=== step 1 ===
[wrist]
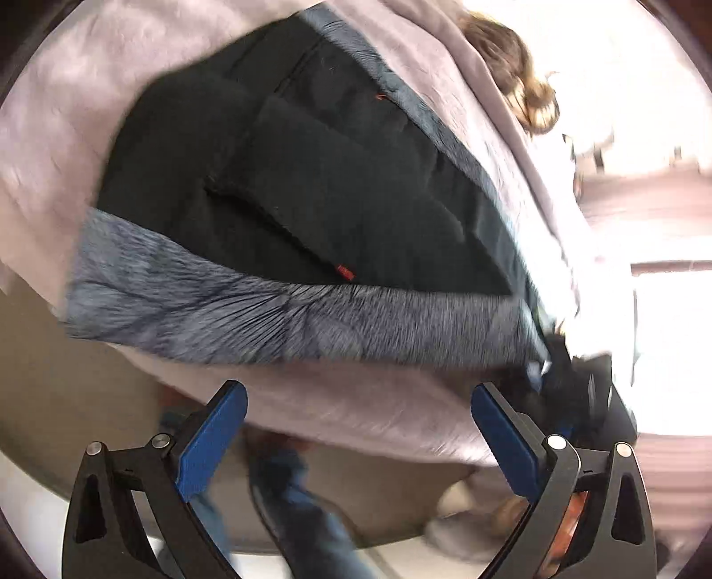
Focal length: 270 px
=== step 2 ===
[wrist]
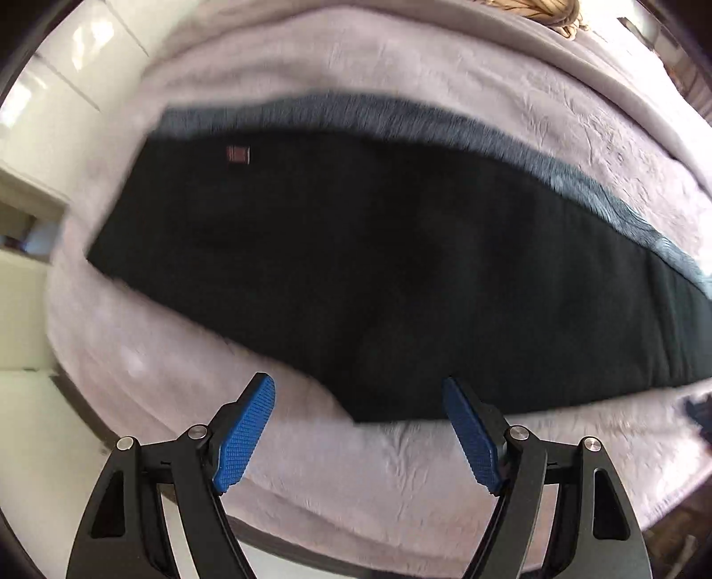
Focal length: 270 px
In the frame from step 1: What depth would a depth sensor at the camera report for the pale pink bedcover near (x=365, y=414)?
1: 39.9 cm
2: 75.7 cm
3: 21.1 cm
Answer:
3: 21.1 cm
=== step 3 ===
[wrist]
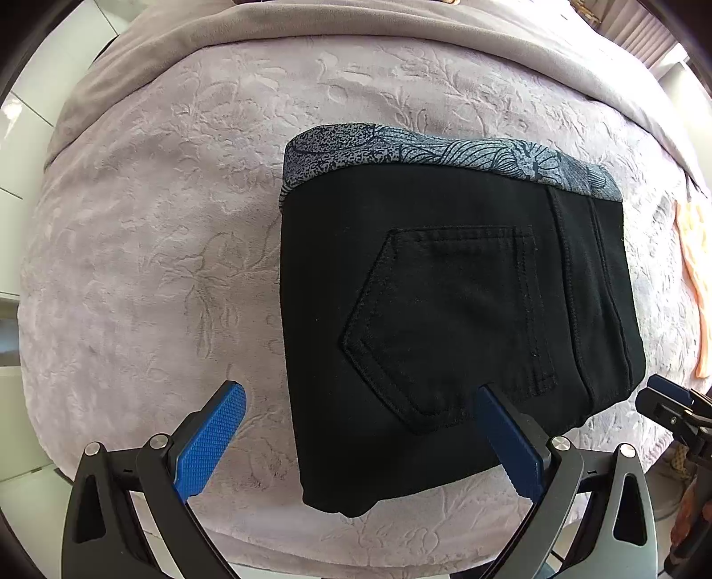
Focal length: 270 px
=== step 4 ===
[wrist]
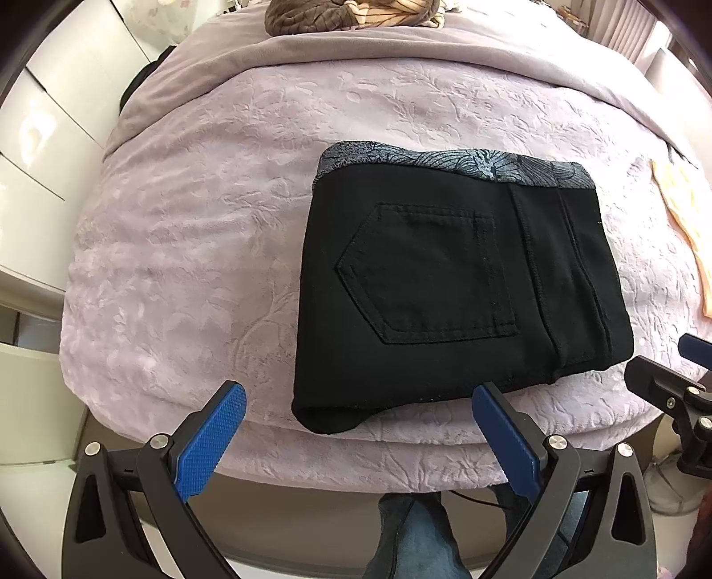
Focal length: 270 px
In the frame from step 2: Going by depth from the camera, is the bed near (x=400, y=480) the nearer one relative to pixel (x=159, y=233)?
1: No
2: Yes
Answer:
2: Yes
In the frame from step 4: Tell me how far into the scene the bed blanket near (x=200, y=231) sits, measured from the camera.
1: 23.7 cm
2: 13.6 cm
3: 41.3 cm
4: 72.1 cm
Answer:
1: 23.7 cm
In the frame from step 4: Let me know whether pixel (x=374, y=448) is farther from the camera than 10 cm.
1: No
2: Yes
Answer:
2: Yes
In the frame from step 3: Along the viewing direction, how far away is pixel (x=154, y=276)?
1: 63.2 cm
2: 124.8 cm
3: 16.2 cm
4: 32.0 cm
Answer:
3: 16.2 cm
